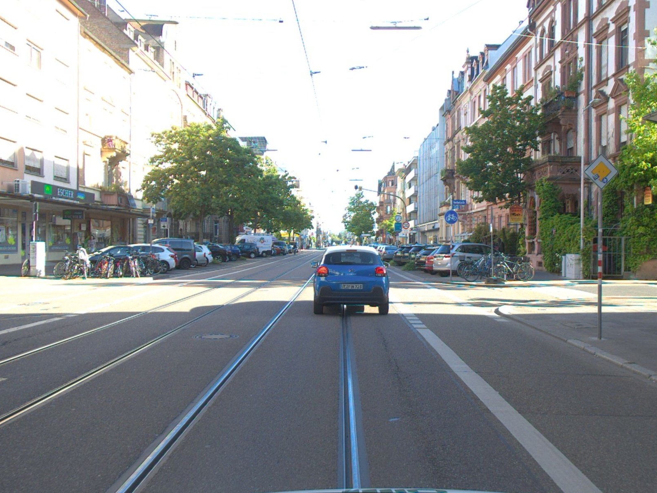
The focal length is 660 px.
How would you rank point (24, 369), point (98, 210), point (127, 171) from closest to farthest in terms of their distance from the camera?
point (24, 369), point (98, 210), point (127, 171)

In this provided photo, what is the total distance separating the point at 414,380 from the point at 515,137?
34731 mm

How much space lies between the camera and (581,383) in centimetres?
727

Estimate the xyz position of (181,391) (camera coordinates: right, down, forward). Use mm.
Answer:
(-1530, 1443, 7009)

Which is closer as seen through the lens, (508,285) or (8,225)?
(508,285)

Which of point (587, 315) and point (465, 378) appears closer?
point (465, 378)

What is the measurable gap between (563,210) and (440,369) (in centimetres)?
3217

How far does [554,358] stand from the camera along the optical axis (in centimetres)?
913

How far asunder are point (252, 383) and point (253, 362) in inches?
53.7

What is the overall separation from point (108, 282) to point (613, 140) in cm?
2339

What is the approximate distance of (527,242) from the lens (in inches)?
1499

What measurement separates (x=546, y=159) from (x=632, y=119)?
834cm

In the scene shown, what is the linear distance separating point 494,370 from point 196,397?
3.64m

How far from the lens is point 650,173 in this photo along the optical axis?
27514mm

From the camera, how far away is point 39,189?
3376cm

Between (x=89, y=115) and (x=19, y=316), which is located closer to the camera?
(x=19, y=316)

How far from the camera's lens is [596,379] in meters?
7.62

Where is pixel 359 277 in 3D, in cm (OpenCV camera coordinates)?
(66, 63, 1413)

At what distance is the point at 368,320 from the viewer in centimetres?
1371

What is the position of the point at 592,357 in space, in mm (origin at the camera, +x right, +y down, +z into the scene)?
(3765, 1511, 9313)

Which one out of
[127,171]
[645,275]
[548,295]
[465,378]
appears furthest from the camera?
[127,171]

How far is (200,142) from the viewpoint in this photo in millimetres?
46339

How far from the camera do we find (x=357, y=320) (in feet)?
44.2
